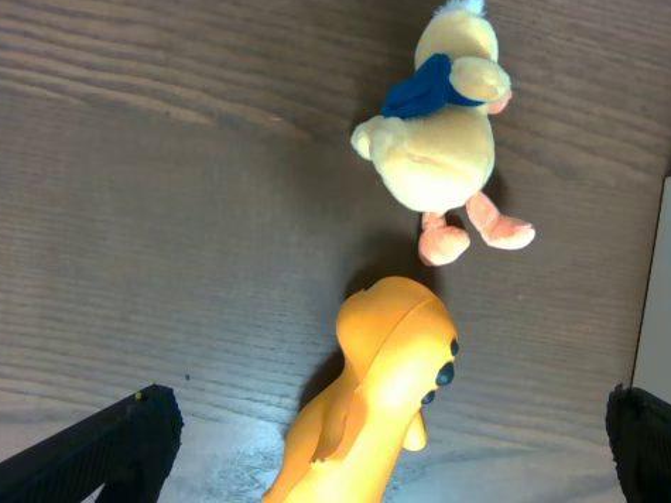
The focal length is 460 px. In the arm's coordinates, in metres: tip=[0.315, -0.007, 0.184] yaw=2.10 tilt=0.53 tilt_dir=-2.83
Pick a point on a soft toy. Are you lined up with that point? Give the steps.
Soft toy: pixel (424, 141)
Where the gripper would land: (350, 330)
Gap right in the image ≈ 0.036 m
Gap up in the image ≈ 0.097 m
Image right, in the arm's axes = (cos(yaw), sin(yaw)) = (cos(2.10), sin(2.10)) = (-0.505, 0.863)
Image up, in the arm's axes = (-sin(yaw), cos(yaw)) = (-0.863, -0.505)
Move = gap right × image right + gap up × image up = 0.036 × (-0.505, 0.863) + 0.097 × (-0.863, -0.505) = (-0.102, -0.018) m
Target = tip + move = (0.315, -0.007) + (-0.102, -0.018) = (0.213, -0.025) m
Length of the move = √((-0.102)² + (-0.018)²) = 0.104 m
Lined up (within 0.02 m)? 0.104 ≥ 0.02, so no
